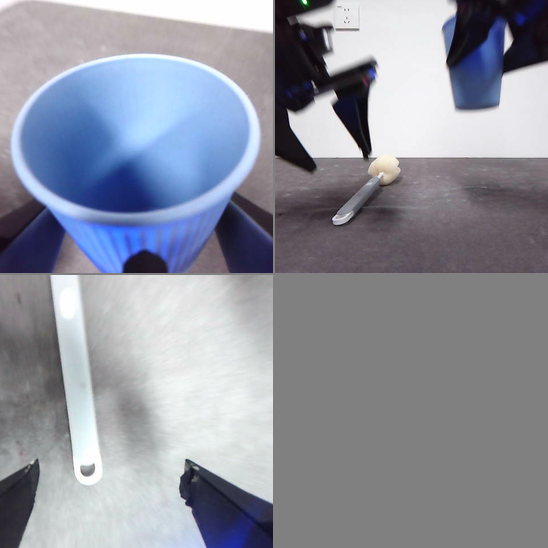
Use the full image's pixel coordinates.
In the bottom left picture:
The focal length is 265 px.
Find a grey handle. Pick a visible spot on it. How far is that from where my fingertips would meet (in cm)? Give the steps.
Where the fingertips would meet: pixel (111, 469), depth ≈ 13.3 cm
Grey handle: pixel (78, 380), depth ≈ 18.5 cm
Ahead = object depth - fingertip depth = 18.5 - 13.3 = 5.2 cm
Right of the fingertips ≈ -2.3 cm
Down from the fingertips ≈ -5.2 cm
Distance = √(ahead² + right² + down²) = √(5.2² + (-2.3)² + (-5.2)²) = 7.7 cm
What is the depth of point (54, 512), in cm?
18.3
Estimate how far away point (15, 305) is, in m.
0.191
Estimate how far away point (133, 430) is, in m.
0.207
